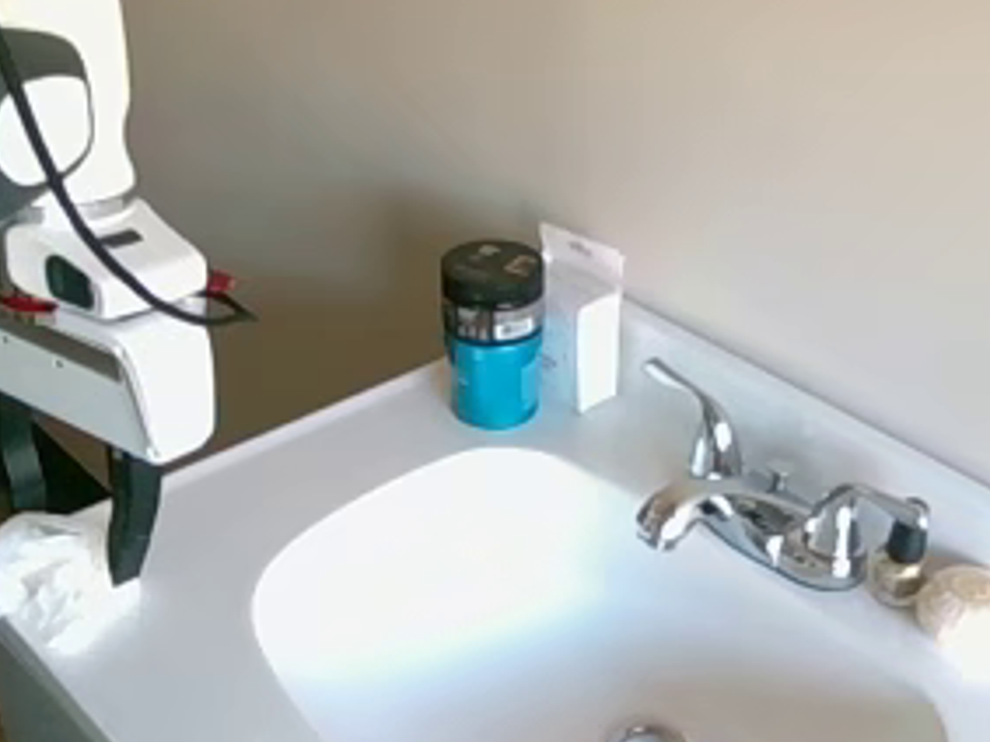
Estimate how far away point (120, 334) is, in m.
0.661
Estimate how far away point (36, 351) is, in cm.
71.9
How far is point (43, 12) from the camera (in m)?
0.612
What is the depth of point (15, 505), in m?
0.797
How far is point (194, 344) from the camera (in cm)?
68.9
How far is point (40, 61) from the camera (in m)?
0.584
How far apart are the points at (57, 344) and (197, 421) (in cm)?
8.7
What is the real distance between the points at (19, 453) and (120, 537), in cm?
9.5
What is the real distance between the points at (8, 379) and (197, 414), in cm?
12.6
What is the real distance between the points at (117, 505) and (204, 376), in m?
0.098
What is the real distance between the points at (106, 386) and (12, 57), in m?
0.180
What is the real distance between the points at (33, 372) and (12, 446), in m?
0.073
